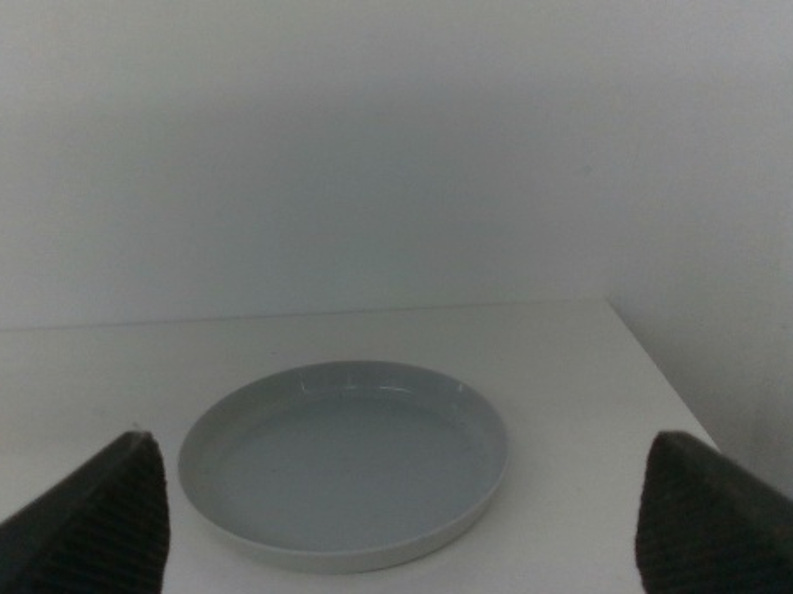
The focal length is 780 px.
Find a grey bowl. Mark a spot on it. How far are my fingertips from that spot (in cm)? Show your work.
Where the fingertips would meet: at (406, 489), depth ≈ 11.9 cm
Grey bowl: at (346, 458), depth ≈ 46.1 cm
Ahead = object depth − fingertip depth = 46.1 − 11.9 = 34.2 cm
Right of the fingertips ≈ -1.7 cm
Down from the fingertips ≈ 7.3 cm
Distance = √(ahead² + right² + down²) = √(34.2² + (-1.7)² + 7.3²) = 35.0 cm
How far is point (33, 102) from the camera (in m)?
0.598
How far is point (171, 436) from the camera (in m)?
0.503
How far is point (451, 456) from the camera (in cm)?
45.5
